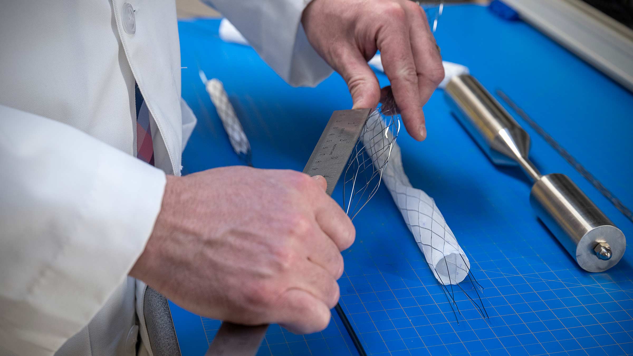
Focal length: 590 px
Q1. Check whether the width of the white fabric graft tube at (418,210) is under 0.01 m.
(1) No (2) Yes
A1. (1) No

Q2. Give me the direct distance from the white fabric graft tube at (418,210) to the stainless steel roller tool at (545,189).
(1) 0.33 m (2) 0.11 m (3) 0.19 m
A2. (2) 0.11 m

